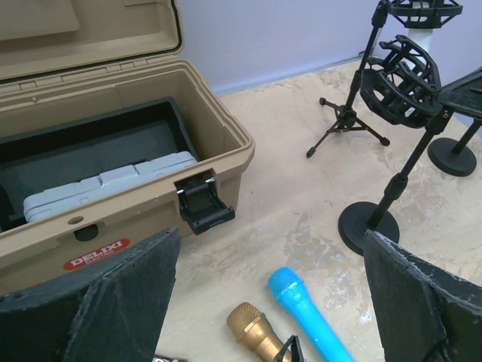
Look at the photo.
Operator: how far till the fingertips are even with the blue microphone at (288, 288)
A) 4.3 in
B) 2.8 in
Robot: A
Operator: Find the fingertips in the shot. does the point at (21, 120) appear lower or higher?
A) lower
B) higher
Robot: B
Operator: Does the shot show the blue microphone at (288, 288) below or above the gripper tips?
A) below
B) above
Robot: A
